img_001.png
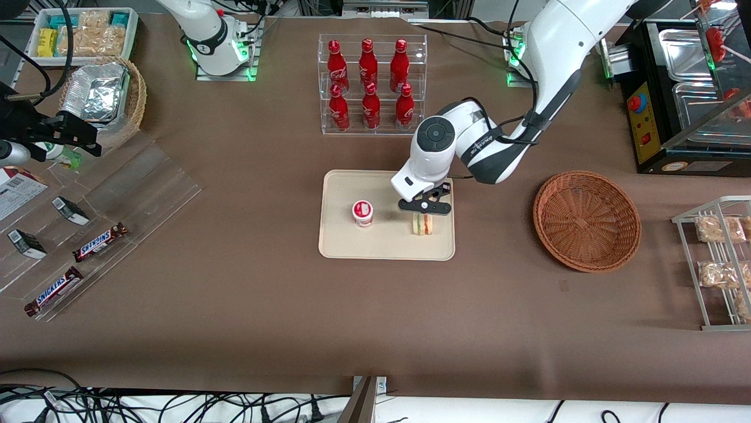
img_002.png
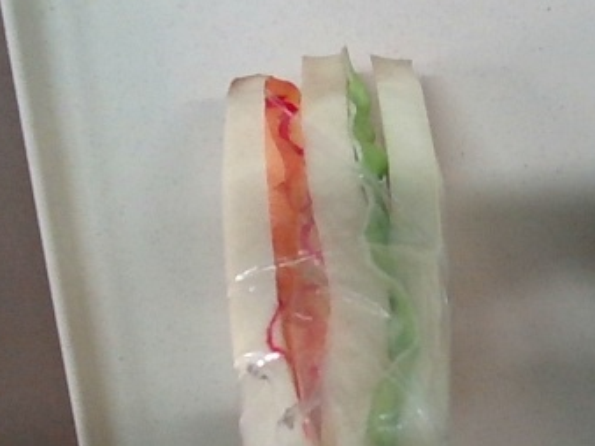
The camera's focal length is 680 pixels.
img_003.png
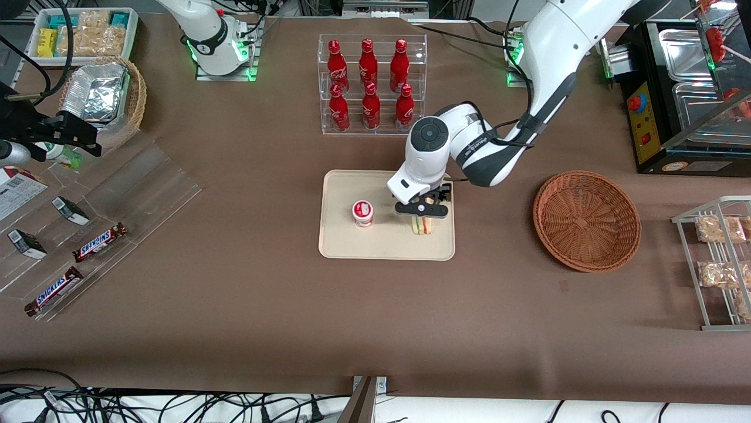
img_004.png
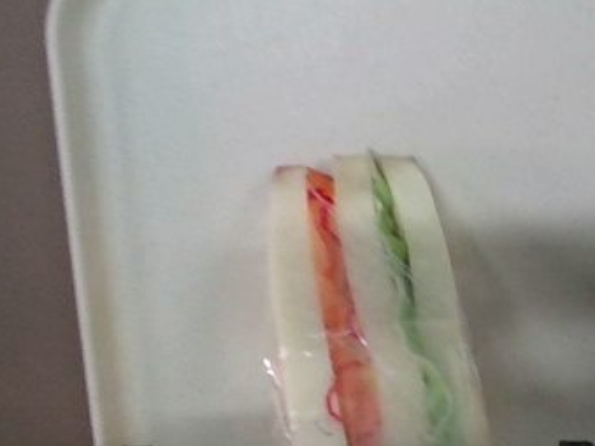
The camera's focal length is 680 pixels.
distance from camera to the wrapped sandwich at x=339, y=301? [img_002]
Roughly 0.134 meters from the viewpoint.
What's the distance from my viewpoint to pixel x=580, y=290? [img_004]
0.209 meters from the camera.
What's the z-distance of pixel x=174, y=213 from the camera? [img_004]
Around 0.232 meters.
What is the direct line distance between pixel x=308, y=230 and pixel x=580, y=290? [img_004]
About 0.094 meters, straight-line.
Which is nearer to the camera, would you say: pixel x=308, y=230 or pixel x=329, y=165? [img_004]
Pixel x=308, y=230 is closest.
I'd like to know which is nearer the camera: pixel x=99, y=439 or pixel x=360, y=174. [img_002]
I'd say pixel x=360, y=174.
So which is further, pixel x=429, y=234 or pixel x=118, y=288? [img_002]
Pixel x=118, y=288 is the farther one.
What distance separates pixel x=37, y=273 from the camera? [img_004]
It's roughly 0.248 meters from the lens.
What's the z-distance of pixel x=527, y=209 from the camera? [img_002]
About 0.201 meters.
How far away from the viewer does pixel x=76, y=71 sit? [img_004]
It's 0.229 meters away.
